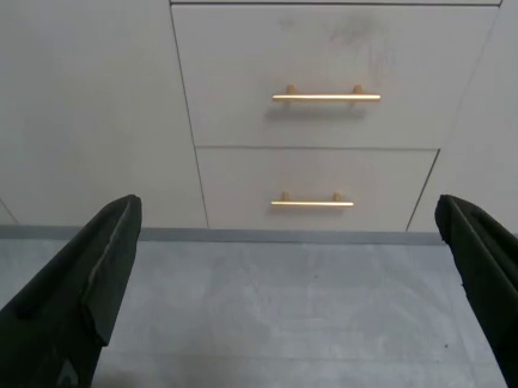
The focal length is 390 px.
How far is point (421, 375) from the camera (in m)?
0.660
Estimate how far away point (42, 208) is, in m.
0.792
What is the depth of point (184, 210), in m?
0.796
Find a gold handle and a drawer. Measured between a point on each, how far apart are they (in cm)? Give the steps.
Gold handle: at (292, 96), depth ≈ 57.0 cm
Drawer: at (396, 49), depth ≈ 51.7 cm
Gap across the image ≈ 14.2 cm
Depth gap = 57.0 - 51.7 = 5.3 cm
Distance = √(gap across the image² + depth gap²) = √(14.2² + 5.3²) = 15.2 cm
